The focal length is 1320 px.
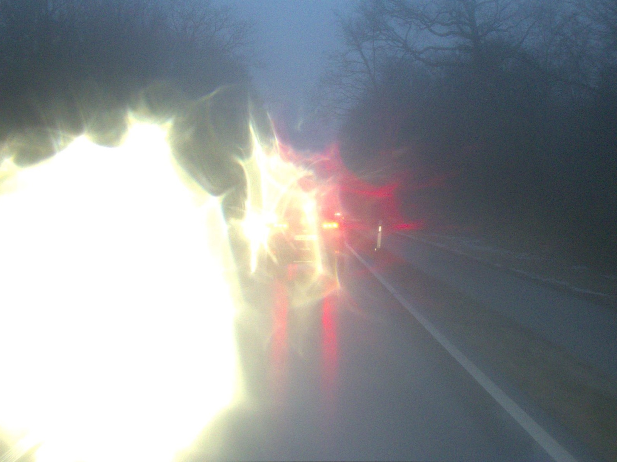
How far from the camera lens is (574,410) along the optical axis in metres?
10.5

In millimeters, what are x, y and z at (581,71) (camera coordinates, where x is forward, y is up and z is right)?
(39708, 4795, 8232)

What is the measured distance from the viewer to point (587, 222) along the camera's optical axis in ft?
132

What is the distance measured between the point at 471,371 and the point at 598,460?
17.3ft

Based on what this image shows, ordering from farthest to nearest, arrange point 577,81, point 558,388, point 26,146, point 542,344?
point 26,146 > point 577,81 > point 542,344 > point 558,388

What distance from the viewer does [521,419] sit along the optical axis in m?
9.87

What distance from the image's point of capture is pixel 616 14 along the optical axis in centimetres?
4032

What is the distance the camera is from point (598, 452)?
8696mm

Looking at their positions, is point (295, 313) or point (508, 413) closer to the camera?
point (508, 413)

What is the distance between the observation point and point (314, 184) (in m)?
28.8

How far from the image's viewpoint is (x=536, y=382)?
12.2 m

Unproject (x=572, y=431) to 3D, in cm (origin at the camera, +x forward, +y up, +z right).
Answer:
(949, -144, 190)

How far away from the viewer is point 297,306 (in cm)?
2877

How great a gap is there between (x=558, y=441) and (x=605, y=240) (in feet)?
102

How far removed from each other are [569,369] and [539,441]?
4498 millimetres

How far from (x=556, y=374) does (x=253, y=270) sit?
1636cm

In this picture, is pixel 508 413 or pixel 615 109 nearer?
pixel 508 413

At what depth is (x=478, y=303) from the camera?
2217cm

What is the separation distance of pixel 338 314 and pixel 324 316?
314mm

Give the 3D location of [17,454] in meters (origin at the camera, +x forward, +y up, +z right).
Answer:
(8.03, -1.35, -1.76)

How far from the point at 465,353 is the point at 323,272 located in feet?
48.3

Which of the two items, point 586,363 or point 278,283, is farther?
point 278,283

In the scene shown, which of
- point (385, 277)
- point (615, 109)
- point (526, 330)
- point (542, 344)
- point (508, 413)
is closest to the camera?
point (508, 413)
